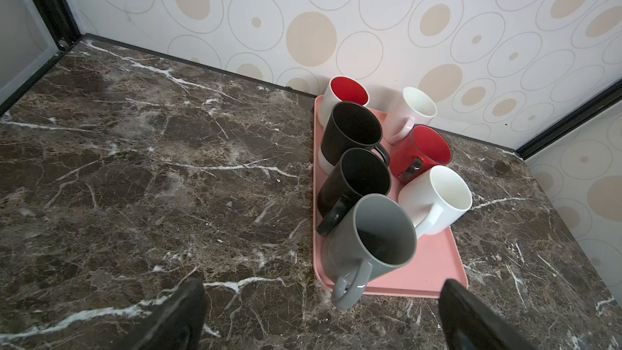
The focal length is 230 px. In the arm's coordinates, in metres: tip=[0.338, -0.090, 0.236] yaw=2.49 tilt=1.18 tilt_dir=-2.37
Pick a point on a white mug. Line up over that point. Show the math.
White mug: at (436, 198)
Where the gripper would land: (248, 341)
Error right in the picture ≈ 0.243 m
Error up in the picture ≈ 0.166 m
Picture right, in the arm's axes = (cos(yaw), sin(yaw)) = (cos(2.49), sin(2.49)) = (-0.795, 0.606)
Picture up, in the arm's axes = (-sin(yaw), cos(yaw)) = (-0.606, -0.795)
Move = error right × picture right + error up × picture up = 0.243 × (-0.795, 0.606) + 0.166 × (-0.606, -0.795) = (-0.294, 0.015) m
Goal = tip + move = (0.338, -0.090) + (-0.294, 0.015) = (0.044, -0.075) m
Length of the move = √((-0.294)² + 0.015²) = 0.294 m
Lined up before the move (within 0.02 m)? 0.294 ≥ 0.02, so no
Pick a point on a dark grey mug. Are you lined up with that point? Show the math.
Dark grey mug: at (350, 251)
Where the gripper would land: (248, 341)
Error right in the picture ≈ 0.086 m
Error up in the picture ≈ 0.070 m
Picture right, in the arm's axes = (cos(yaw), sin(yaw)) = (cos(2.49), sin(2.49)) = (-0.795, 0.606)
Picture up, in the arm's axes = (-sin(yaw), cos(yaw)) = (-0.606, -0.795)
Move = error right × picture right + error up × picture up = 0.086 × (-0.795, 0.606) + 0.070 × (-0.606, -0.795) = (-0.111, -0.004) m
Goal = tip + move = (0.338, -0.090) + (-0.111, -0.004) = (0.227, -0.094) m
Length of the move = √((-0.111)² + (-0.004)²) = 0.111 m
Lined up (within 0.02 m)? 0.111 ≥ 0.02, so no
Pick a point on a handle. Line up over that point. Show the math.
Handle: at (343, 299)
Where the gripper would land: (248, 341)
Error right in the picture ≈ 0.078 m
Error up in the picture ≈ 0.028 m
Picture right, in the arm's axes = (cos(yaw), sin(yaw)) = (cos(2.49), sin(2.49)) = (-0.795, 0.606)
Picture up, in the arm's axes = (-sin(yaw), cos(yaw)) = (-0.606, -0.795)
Move = error right × picture right + error up × picture up = 0.078 × (-0.795, 0.606) + 0.028 × (-0.606, -0.795) = (-0.079, 0.025) m
Goal = tip + move = (0.338, -0.090) + (-0.079, 0.025) = (0.259, -0.065) m
Length of the move = √((-0.079)² + 0.025²) = 0.083 m
Lined up before the move (within 0.02 m)? 0.083 ≥ 0.02, so no
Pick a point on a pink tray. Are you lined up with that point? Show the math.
Pink tray: at (436, 264)
Where the gripper would land: (248, 341)
Error right in the picture ≈ 0.292 m
Error up in the picture ≈ 0.101 m
Picture right, in the arm's axes = (cos(yaw), sin(yaw)) = (cos(2.49), sin(2.49)) = (-0.795, 0.606)
Picture up, in the arm's axes = (-sin(yaw), cos(yaw)) = (-0.606, -0.795)
Move = error right × picture right + error up × picture up = 0.292 × (-0.795, 0.606) + 0.101 × (-0.606, -0.795) = (-0.293, 0.097) m
Goal = tip + move = (0.338, -0.090) + (-0.293, 0.097) = (0.045, 0.007) m
Length of the move = √((-0.293)² + 0.097²) = 0.309 m
Lined up (within 0.02 m)? 0.309 ≥ 0.02, so no
